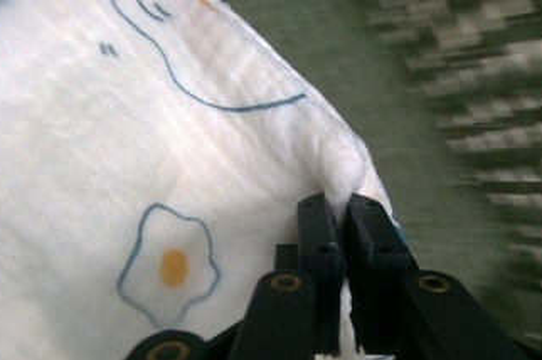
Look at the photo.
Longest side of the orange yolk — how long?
0.012 m

